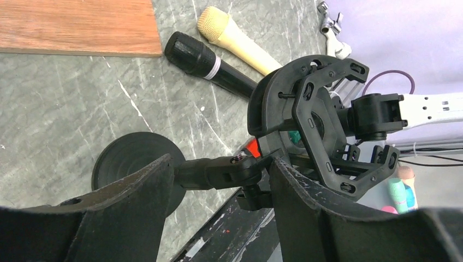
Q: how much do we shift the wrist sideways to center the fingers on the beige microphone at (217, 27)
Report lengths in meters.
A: The off-center distance of the beige microphone at (217, 27) from the gripper centerline is 0.016 meters to the left.
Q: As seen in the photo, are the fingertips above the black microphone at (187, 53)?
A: No.
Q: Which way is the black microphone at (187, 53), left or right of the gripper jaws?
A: Relative to the end effector, the black microphone at (187, 53) falls on the left.
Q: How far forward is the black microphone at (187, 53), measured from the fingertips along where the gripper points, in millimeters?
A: To be level with the black microphone at (187, 53), the gripper must still advance 190 millimeters.
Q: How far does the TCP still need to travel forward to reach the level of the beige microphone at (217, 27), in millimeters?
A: Moving straight along its axis, the tool tip reaches the level of the beige microphone at (217, 27) after 250 millimeters.
